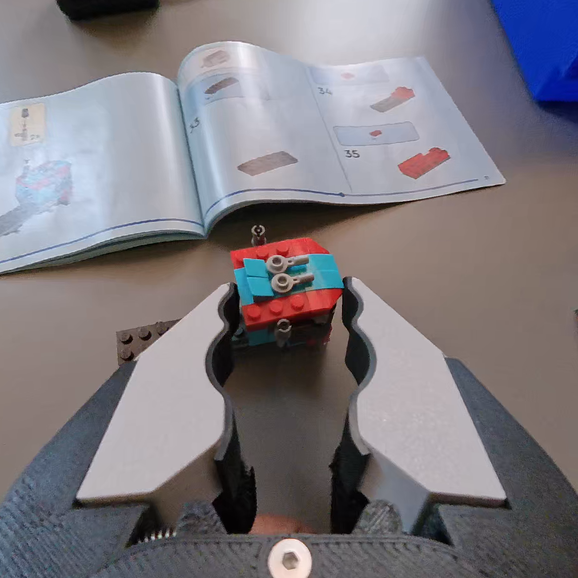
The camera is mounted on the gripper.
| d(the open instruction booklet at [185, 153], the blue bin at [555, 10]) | 9.7 inches |
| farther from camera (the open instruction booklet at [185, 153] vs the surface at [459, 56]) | the surface at [459, 56] |
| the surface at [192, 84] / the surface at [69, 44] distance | 4.8 inches |
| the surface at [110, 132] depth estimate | 8.7 inches |
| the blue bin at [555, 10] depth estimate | 9.5 inches |
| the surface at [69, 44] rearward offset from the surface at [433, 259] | 3.1 inches |
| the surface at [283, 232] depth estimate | 8.0 inches |
